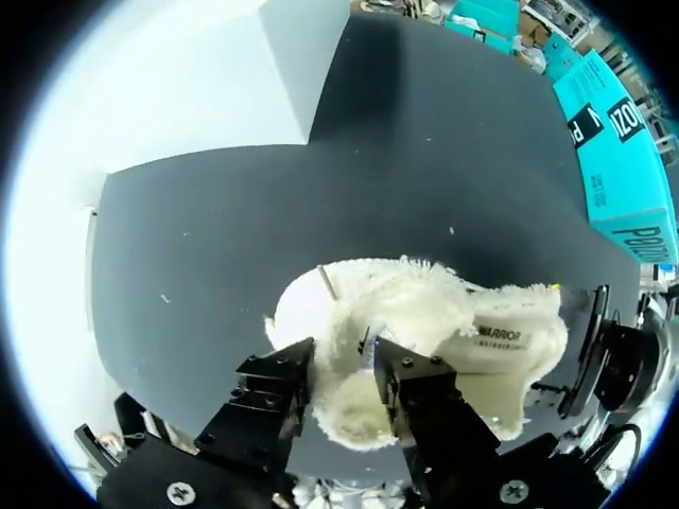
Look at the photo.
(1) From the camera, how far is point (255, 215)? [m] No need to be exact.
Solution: Somewhere near 0.18 m.
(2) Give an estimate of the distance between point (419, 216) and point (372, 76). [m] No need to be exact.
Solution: My estimate is 0.17 m.
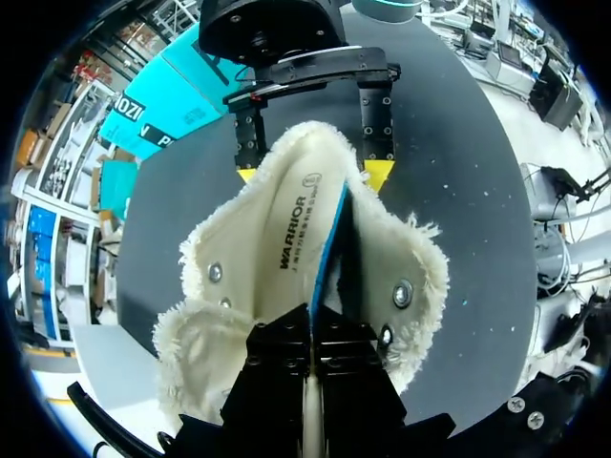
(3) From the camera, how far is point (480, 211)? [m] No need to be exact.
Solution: Somewhere near 0.13 m.
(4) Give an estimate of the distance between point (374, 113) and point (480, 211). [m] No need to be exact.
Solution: My estimate is 0.12 m.
